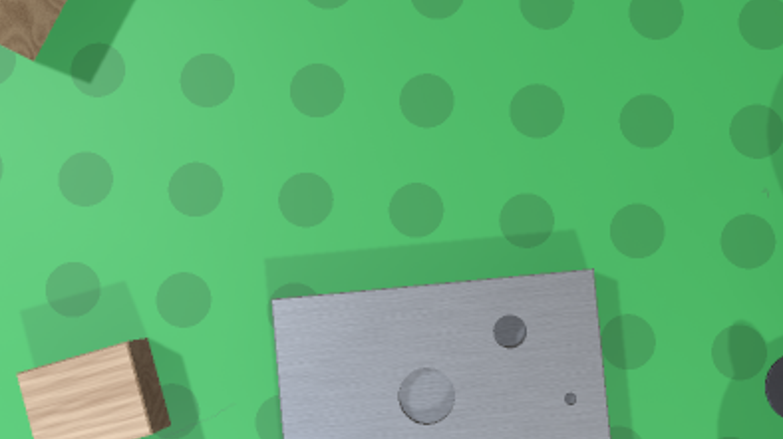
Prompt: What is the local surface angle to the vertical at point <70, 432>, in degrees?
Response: Around 90°.

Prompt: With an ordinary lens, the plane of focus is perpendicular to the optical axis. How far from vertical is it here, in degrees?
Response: Around 83°.

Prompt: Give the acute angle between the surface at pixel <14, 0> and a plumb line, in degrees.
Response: Around 0°.

